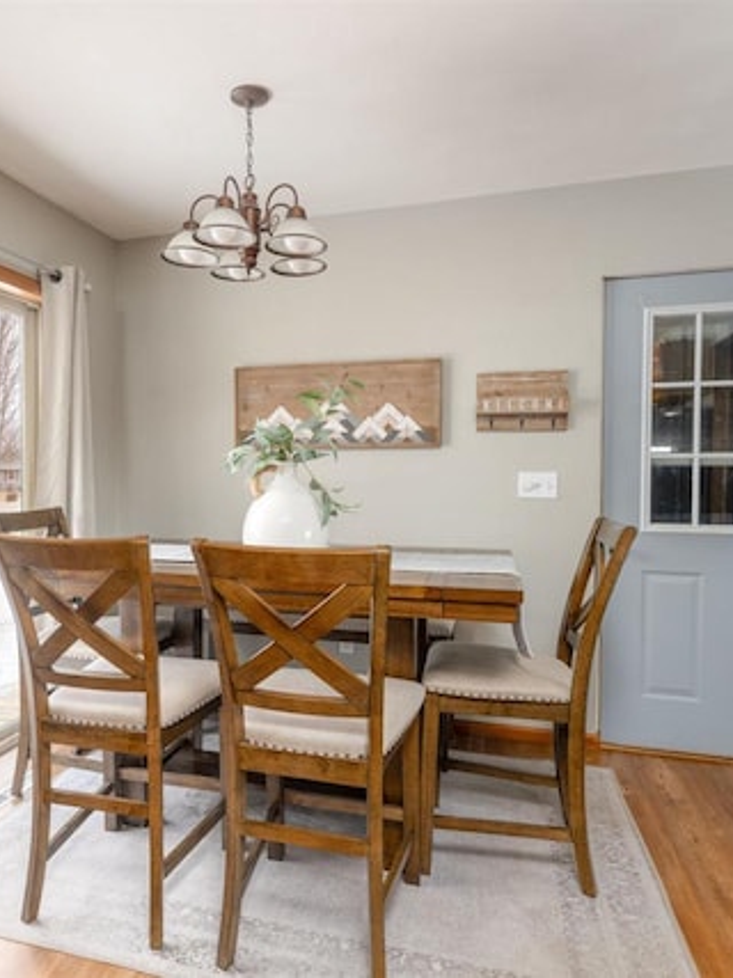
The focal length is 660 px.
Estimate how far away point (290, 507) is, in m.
2.15
